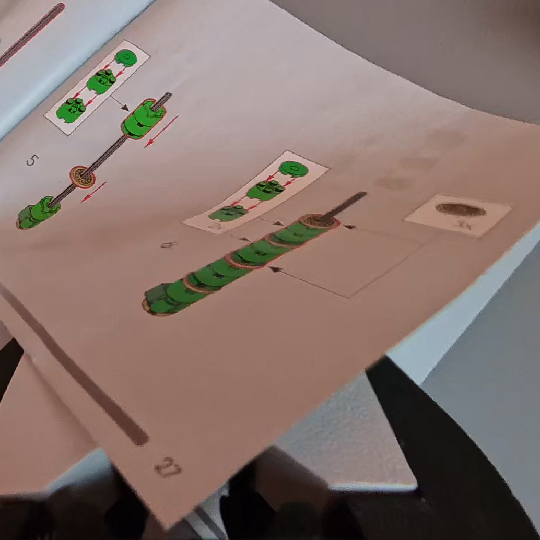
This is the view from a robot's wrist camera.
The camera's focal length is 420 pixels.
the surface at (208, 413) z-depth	72 millimetres
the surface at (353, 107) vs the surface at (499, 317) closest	The surface at (499, 317)
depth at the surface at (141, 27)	191 millimetres
